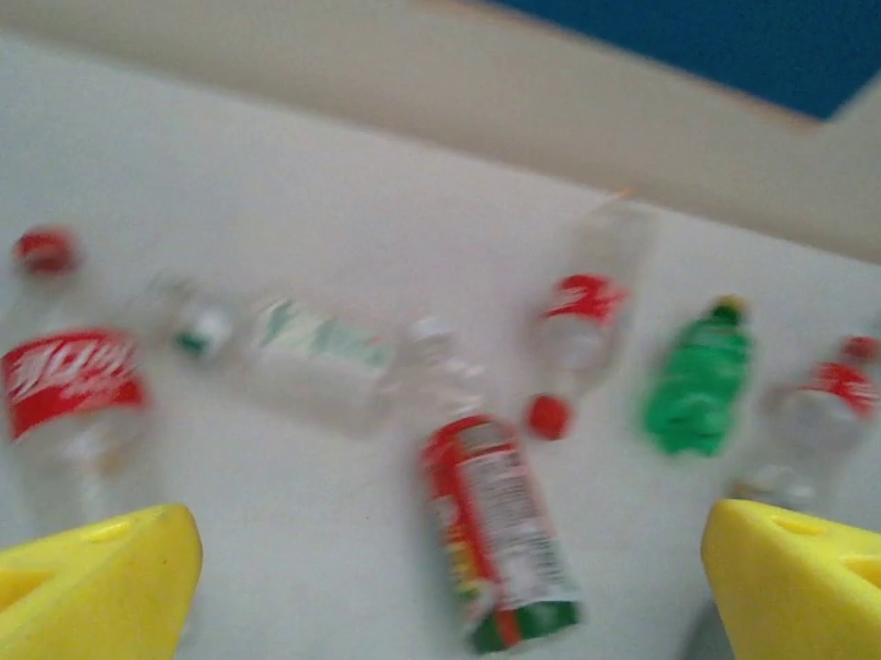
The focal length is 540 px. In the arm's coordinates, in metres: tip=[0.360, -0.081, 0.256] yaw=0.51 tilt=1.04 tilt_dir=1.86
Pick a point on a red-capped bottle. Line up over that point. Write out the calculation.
Red-capped bottle: at (76, 385)
Spot straight below the gripper: (298, 620)
Offset right in the picture ≈ -0.123 m
Offset up in the picture ≈ 0.094 m
Picture right, in the arm's axes = (cos(yaw), sin(yaw)) = (cos(0.51), sin(0.51)) = (0.873, 0.488)
Picture up, in the arm's axes = (-sin(yaw), cos(yaw)) = (-0.488, 0.873)
Move = offset right × picture right + offset up × picture up = -0.123 × (0.873, 0.488) + 0.094 × (-0.488, 0.873) = (-0.153, 0.022) m
Goal = tip + move = (0.360, -0.081) + (-0.153, 0.022) = (0.207, -0.059) m
Distance to move = √((-0.153)² + 0.022²) = 0.155 m
Lined up before the move (within 0.02 m)? 0.155 ≥ 0.02, so no
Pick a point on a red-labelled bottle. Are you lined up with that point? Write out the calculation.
Red-labelled bottle: at (499, 547)
Spot straight below the gripper: (298, 620)
Offset right in the picture ≈ 0.092 m
Offset up in the picture ≈ 0.032 m
Picture right, in the arm's axes = (cos(yaw), sin(yaw)) = (cos(0.51), sin(0.51)) = (0.873, 0.488)
Picture up, in the arm's axes = (-sin(yaw), cos(yaw)) = (-0.488, 0.873)
Move = offset right × picture right + offset up × picture up = 0.092 × (0.873, 0.488) + 0.032 × (-0.488, 0.873) = (0.065, 0.073) m
Goal = tip + move = (0.360, -0.081) + (0.065, 0.073) = (0.425, -0.008) m
Distance to move = √(0.065² + 0.073²) = 0.098 m
Lined up (within 0.02 m)? 0.098 ≥ 0.02, so no
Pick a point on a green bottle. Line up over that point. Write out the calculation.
Green bottle: at (699, 382)
Spot straight below the gripper: (298, 620)
Offset right in the picture ≈ 0.266 m
Offset up in the picture ≈ 0.157 m
Picture right, in the arm's axes = (cos(yaw), sin(yaw)) = (cos(0.51), sin(0.51)) = (0.873, 0.488)
Picture up, in the arm's axes = (-sin(yaw), cos(yaw)) = (-0.488, 0.873)
Move = offset right × picture right + offset up × picture up = 0.266 × (0.873, 0.488) + 0.157 × (-0.488, 0.873) = (0.156, 0.267) m
Goal = tip + move = (0.360, -0.081) + (0.156, 0.267) = (0.516, 0.186) m
Distance to move = √(0.156² + 0.267²) = 0.309 m
Lined up before the move (within 0.02 m)? 0.309 ≥ 0.02, so no
